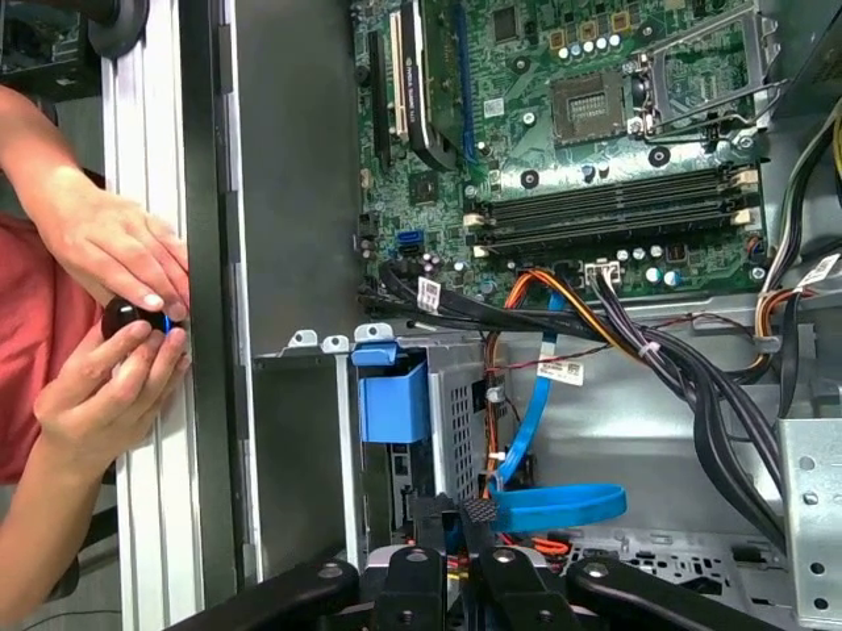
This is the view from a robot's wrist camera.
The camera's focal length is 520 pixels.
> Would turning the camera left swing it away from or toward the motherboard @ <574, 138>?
away from
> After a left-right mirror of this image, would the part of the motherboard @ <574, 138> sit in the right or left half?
left
